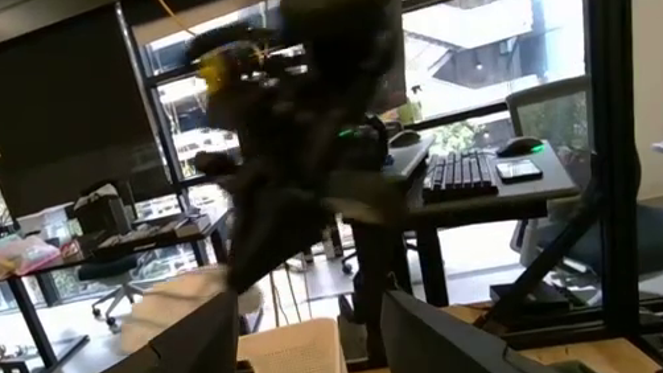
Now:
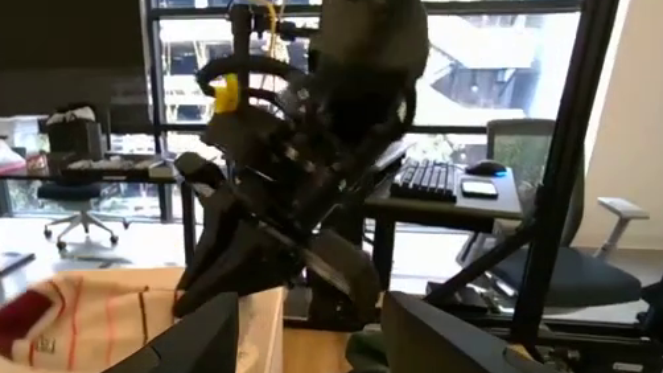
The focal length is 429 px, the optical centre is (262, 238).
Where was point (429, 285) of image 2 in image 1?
[493, 289]
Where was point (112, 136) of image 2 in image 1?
[138, 204]
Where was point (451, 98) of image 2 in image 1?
[458, 83]
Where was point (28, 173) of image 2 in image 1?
[64, 261]
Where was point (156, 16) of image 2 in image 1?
[153, 83]
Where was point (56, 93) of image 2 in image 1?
[79, 176]
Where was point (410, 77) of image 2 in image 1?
moved
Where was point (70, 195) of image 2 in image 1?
[109, 270]
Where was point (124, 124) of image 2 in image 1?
[145, 191]
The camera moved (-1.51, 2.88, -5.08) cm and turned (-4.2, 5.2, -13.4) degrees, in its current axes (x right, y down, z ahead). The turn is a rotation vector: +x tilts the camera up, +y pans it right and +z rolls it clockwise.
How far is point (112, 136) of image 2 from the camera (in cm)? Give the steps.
In image 1: (138, 204)
Lens distortion: small
Corrected for the turn = (138, 204) rotated by (4.2, -5.2, 13.4) degrees = (109, 137)
Parallax in x = 109 − 112 = -3 px, too small to triangulate
Estimated depth ≈ 337.4 cm
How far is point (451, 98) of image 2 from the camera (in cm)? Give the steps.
In image 1: (458, 83)
Lens distortion: small
Corrected for the turn = (458, 83) rotated by (4.2, -5.2, 13.4) degrees = (450, 99)
Parallax in x = 450 − 451 = -1 px, too small to triangulate
Estimated depth ≈ 323.5 cm
